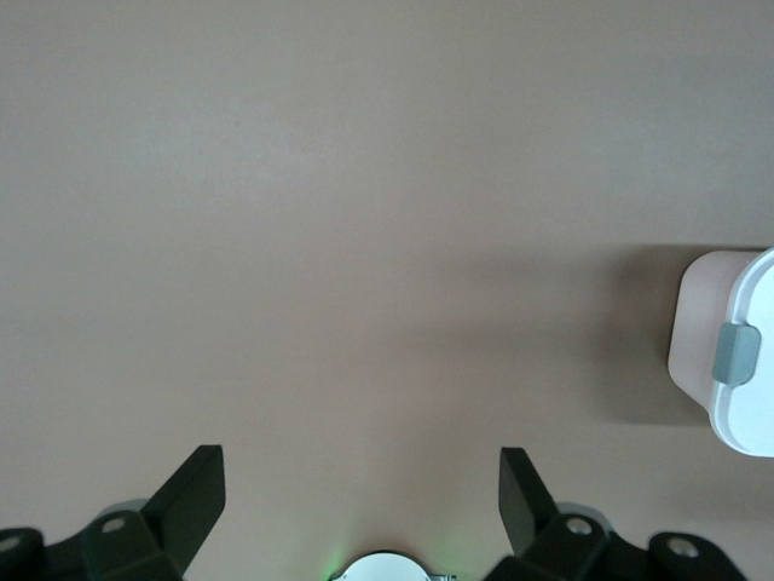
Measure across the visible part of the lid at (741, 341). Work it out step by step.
Real size ≈ 19.9 cm
Edges: (741, 272), (741, 452)
Size in the image = 452 - 272 = 180 px
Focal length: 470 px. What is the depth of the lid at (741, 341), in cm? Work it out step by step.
Depth = focal length × real size / size in the image = 470 × 19.9 / 180 = 52.0 cm
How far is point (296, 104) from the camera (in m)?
0.582
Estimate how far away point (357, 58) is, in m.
0.571
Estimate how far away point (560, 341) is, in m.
0.645
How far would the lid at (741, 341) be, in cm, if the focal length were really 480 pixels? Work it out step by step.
Depth = focal length × real size / size in the image = 480 × 19.9 / 180 = 53.1 cm
